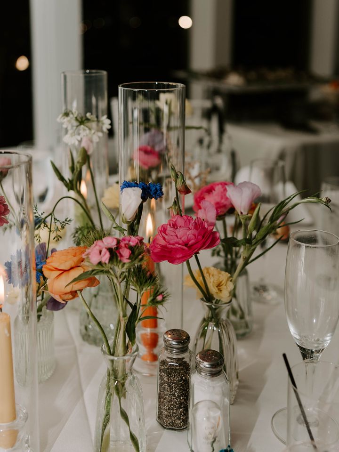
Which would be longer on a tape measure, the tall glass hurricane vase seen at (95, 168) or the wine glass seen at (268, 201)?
tall glass hurricane vase
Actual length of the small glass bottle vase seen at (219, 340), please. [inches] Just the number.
4.3
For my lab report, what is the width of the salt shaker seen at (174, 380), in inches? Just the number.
1.2
